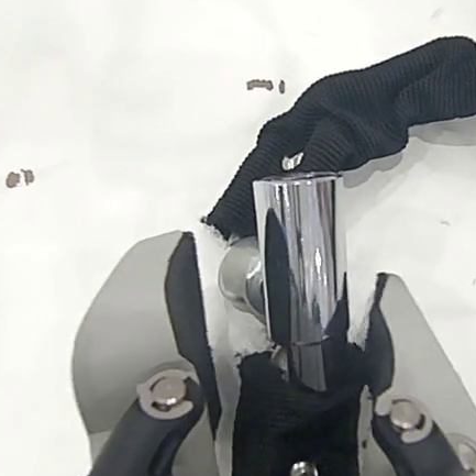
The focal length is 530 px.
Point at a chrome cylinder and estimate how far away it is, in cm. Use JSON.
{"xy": [299, 208], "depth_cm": 11.5}
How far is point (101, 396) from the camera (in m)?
0.087
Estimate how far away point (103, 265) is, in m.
0.151
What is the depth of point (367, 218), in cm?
14.6
